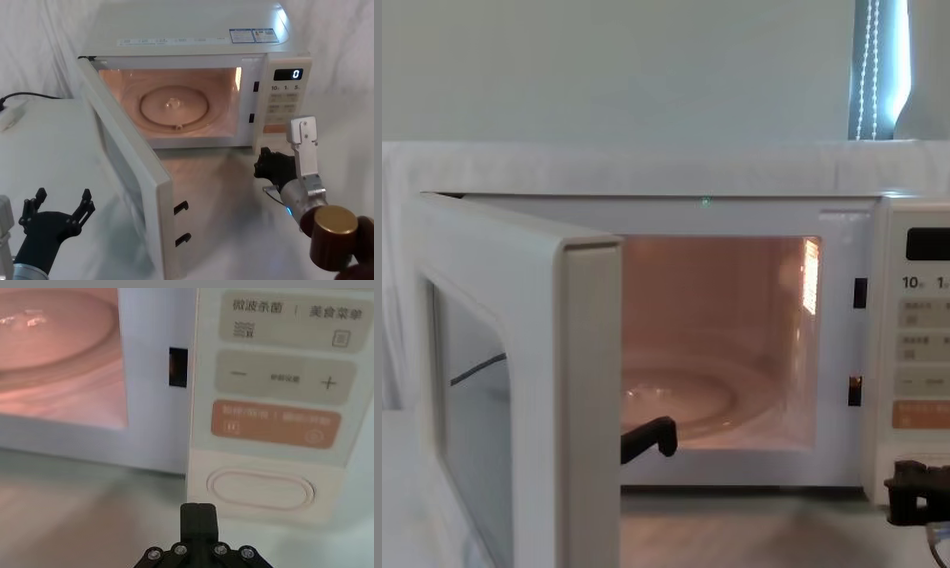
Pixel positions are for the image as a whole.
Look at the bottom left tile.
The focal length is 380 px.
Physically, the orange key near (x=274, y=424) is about 59 mm in length.
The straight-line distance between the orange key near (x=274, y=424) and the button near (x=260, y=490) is 47 mm.
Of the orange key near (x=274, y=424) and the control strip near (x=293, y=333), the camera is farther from the orange key.
